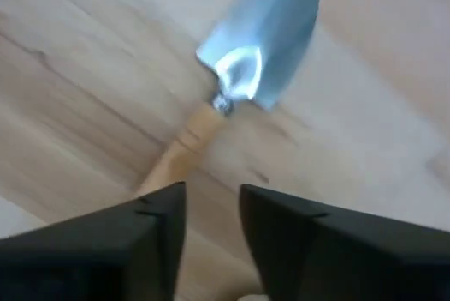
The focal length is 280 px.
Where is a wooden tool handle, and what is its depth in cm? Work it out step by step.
Position in the image: (180, 158)
Opposite edges: (167, 146), (194, 166)
Apparent span = sqrt((194 - 167)^2 + (166 - 146)^2) = 34 px
Real span: about 1.8 cm
Distance = focal length * real span / apparent span = 280 * 1.8 / 34 = 14.8 cm
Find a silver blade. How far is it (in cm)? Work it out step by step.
Position in the image: (252, 49)
Opposite edges: (227, 15), (298, 61)
Apparent span = sqrt((298 - 227)^2 + (61 - 15)^2) = 85 px
Real span: about 4.4 cm
Distance = focal length * real span / apparent span = 280 * 4.4 / 85 = 14.5 cm
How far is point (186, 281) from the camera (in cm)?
17.5
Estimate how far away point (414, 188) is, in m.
0.167
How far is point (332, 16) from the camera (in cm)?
14.4
